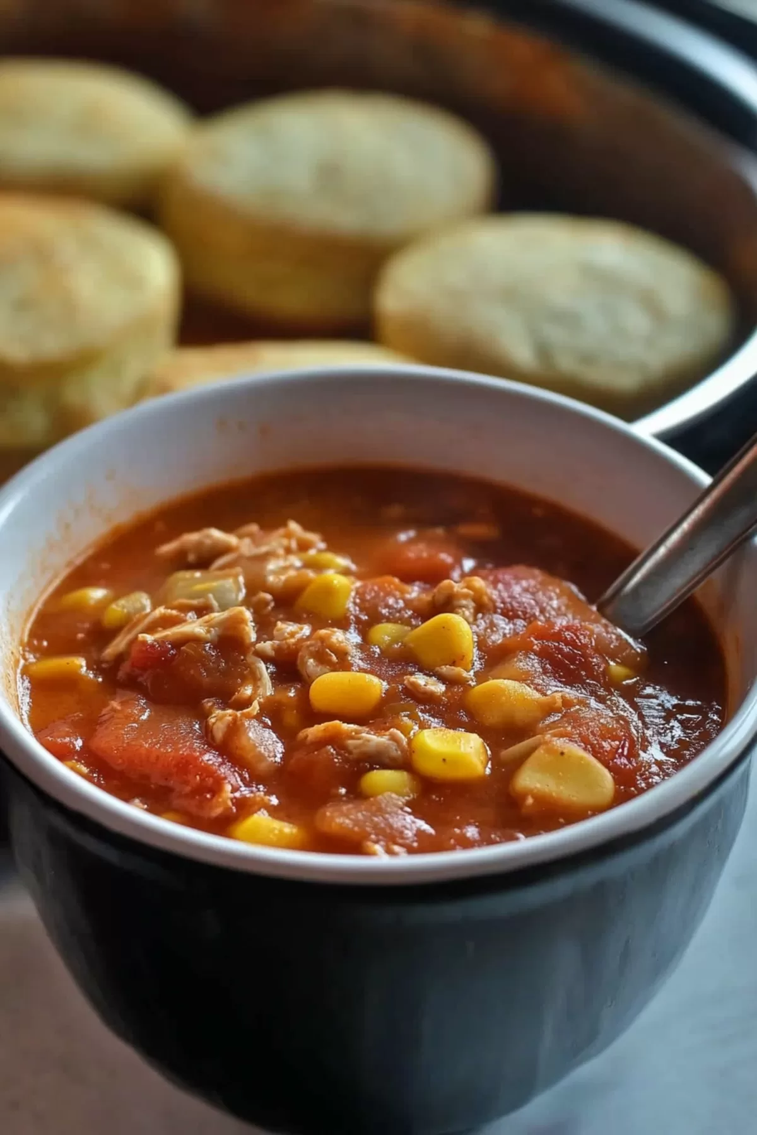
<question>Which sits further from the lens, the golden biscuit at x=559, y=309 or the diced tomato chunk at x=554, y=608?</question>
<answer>golden biscuit</answer>
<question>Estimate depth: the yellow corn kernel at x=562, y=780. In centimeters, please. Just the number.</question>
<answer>24.4</answer>
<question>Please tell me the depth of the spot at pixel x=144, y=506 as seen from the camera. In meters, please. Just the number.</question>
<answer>0.302</answer>
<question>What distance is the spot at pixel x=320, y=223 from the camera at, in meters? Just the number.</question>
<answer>0.415</answer>
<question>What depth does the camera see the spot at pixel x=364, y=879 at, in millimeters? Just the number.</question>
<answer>215</answer>
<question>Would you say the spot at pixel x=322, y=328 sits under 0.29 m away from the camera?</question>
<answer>No</answer>
